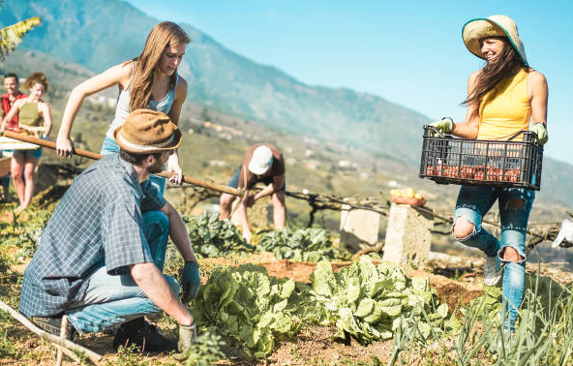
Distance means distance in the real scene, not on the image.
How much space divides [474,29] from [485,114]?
0.58 metres

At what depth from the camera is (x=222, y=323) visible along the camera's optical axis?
3.20 metres

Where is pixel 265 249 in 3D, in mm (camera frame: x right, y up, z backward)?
(-268, -854, -6575)

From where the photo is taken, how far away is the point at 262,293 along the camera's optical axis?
338cm

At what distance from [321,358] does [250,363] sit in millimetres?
445

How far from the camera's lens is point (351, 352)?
10.8ft

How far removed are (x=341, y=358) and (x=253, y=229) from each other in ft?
17.3

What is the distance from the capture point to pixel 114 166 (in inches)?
104

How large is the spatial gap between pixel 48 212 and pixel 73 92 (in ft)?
16.7

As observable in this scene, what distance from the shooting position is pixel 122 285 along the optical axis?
2.67 meters

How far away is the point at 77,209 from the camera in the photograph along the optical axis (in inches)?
104

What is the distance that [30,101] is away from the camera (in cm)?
800

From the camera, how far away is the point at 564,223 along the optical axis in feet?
15.1

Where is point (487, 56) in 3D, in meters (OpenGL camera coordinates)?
(1.38, 0.87, -3.50)

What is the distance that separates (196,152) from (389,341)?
143 feet

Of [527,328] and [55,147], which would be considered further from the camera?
[55,147]

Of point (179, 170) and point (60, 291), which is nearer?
point (60, 291)

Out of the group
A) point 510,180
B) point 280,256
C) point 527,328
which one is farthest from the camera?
point 280,256

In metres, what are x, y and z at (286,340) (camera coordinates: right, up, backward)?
(0.00, -1.04, -3.37)

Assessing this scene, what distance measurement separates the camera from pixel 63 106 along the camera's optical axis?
53.5 m

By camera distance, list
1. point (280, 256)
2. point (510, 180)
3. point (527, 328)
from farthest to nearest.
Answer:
point (280, 256) > point (510, 180) > point (527, 328)

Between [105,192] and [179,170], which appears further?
[179,170]

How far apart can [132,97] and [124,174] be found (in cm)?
114
